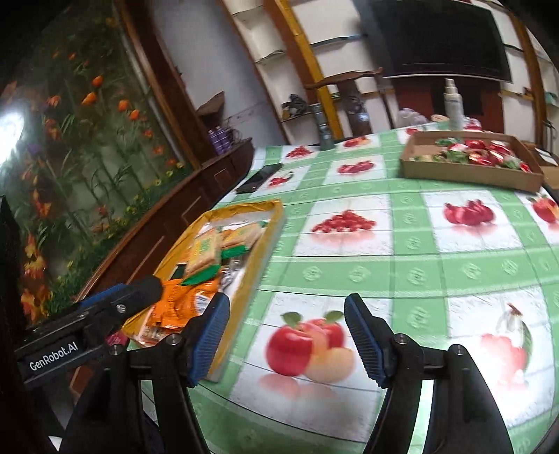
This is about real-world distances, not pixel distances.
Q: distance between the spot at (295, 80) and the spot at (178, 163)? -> 105.7 centimetres
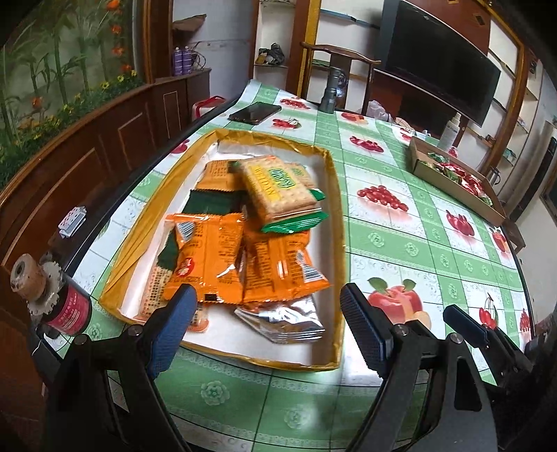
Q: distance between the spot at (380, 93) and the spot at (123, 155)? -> 180.8 centimetres
